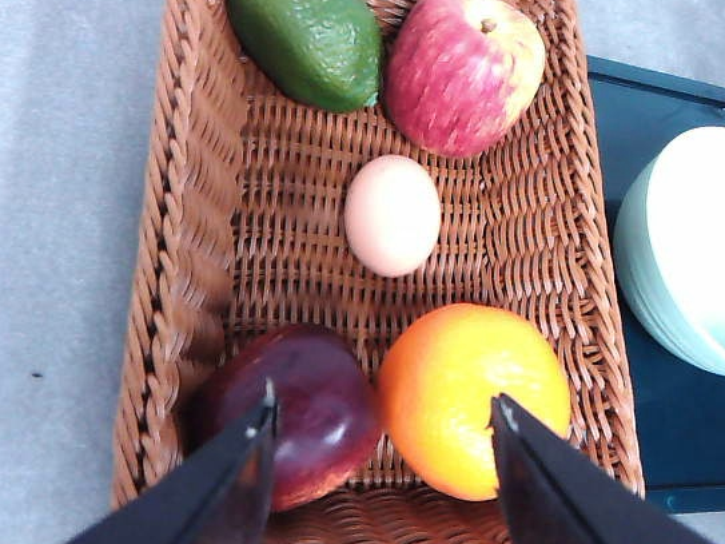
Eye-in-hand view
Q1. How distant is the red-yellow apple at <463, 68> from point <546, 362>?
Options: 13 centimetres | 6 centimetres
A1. 13 centimetres

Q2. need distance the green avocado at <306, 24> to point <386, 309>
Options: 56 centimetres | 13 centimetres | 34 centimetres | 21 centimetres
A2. 13 centimetres

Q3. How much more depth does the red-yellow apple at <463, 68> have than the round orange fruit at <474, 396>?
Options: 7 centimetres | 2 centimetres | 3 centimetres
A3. 3 centimetres

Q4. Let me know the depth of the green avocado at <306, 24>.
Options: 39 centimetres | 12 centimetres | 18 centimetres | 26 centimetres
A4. 26 centimetres

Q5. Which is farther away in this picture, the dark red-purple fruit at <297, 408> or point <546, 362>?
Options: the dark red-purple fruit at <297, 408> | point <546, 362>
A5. point <546, 362>

